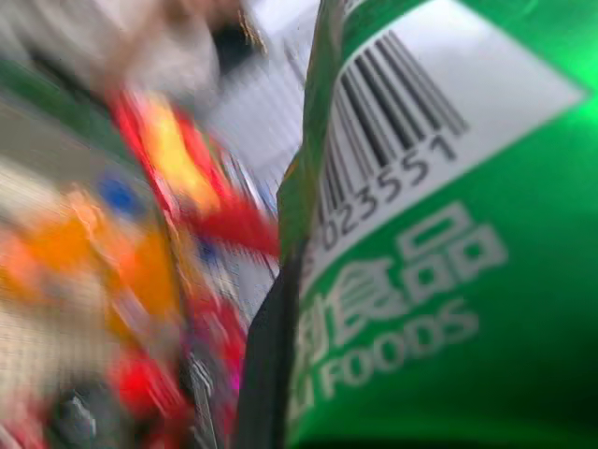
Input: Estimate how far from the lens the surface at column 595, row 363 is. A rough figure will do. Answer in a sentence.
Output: In camera coordinates, the surface at column 595, row 363 has a depth of 0.04 m.
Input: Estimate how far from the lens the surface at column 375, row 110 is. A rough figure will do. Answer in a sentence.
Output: In camera coordinates, the surface at column 375, row 110 has a depth of 0.06 m.
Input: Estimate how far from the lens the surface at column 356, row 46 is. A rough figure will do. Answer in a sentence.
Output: In camera coordinates, the surface at column 356, row 46 has a depth of 0.08 m.
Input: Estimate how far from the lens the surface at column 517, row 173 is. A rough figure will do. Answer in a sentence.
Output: In camera coordinates, the surface at column 517, row 173 has a depth of 0.04 m.
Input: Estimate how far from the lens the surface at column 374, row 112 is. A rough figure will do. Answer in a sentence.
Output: In camera coordinates, the surface at column 374, row 112 has a depth of 0.06 m.
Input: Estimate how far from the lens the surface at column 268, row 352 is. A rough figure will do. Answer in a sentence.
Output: In camera coordinates, the surface at column 268, row 352 has a depth of 0.07 m.
